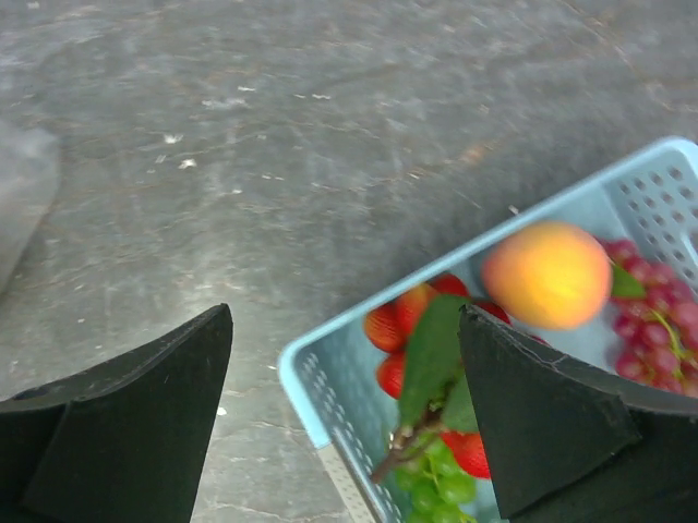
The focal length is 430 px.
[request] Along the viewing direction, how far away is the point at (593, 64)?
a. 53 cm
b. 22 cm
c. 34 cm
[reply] c
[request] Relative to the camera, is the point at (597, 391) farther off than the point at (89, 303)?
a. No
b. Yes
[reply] a
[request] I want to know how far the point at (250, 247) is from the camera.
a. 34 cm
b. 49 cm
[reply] a
